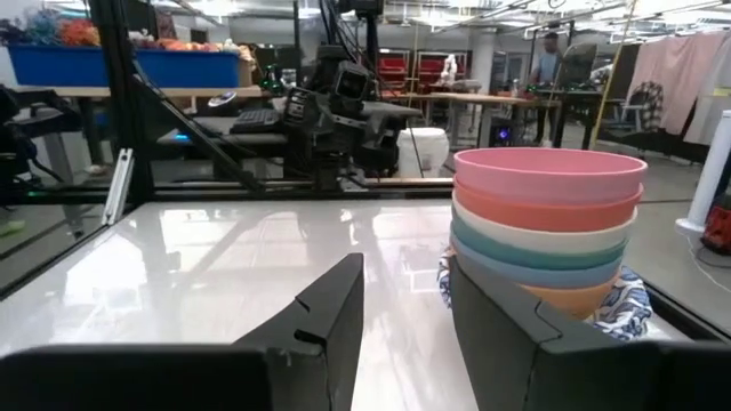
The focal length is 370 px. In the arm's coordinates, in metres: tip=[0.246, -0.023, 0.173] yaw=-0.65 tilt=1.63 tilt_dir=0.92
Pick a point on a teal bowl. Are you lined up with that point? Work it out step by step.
Teal bowl: at (508, 255)
Spot straight below the gripper: below the image
Offset right in the image ≈ 0.095 m
Offset up in the image ≈ 0.154 m
Image right, in the arm's axes = (cos(yaw), sin(yaw)) = (cos(-0.65), sin(-0.65)) = (0.796, -0.605)
Image up, in the arm's axes = (-sin(yaw), cos(yaw)) = (0.605, 0.796)
Move = offset right · image right + offset up · image up = 0.095 · (0.796, -0.605) + 0.154 · (0.605, 0.796) = (0.169, 0.065) m
Goal = tip + move = (0.246, -0.023) + (0.169, 0.065) = (0.415, 0.042) m
Length of the move = √(0.169² + 0.065²) = 0.181 m
Lined up (within 0.02 m)? 0.181 ≥ 0.02, so no
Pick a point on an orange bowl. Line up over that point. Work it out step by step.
Orange bowl: at (544, 217)
Spot straight below the gripper: below the image
Offset right in the image ≈ 0.112 m
Offset up in the image ≈ 0.145 m
Image right, in the arm's axes = (cos(yaw), sin(yaw)) = (cos(-0.65), sin(-0.65)) = (0.796, -0.605)
Image up, in the arm's axes = (-sin(yaw), cos(yaw)) = (0.605, 0.796)
Move = offset right · image right + offset up · image up = 0.112 · (0.796, -0.605) + 0.145 · (0.605, 0.796) = (0.177, 0.048) m
Goal = tip + move = (0.246, -0.023) + (0.177, 0.048) = (0.423, 0.025) m
Length of the move = √(0.177² + 0.048²) = 0.183 m
Lined up before moving (within 0.02 m)? 0.183 ≥ 0.02, so no
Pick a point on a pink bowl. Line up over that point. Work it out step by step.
Pink bowl: at (527, 175)
Spot straight below the gripper: below the image
Offset right in the image ≈ 0.097 m
Offset up in the image ≈ 0.149 m
Image right, in the arm's axes = (cos(yaw), sin(yaw)) = (cos(-0.65), sin(-0.65)) = (0.796, -0.605)
Image up, in the arm's axes = (-sin(yaw), cos(yaw)) = (0.605, 0.796)
Move = offset right · image right + offset up · image up = 0.097 · (0.796, -0.605) + 0.149 · (0.605, 0.796) = (0.167, 0.060) m
Goal = tip + move = (0.246, -0.023) + (0.167, 0.060) = (0.413, 0.037) m
Length of the move = √(0.167² + 0.060²) = 0.177 m
Lined up before moving (within 0.02 m)? 0.177 ≥ 0.02, so no
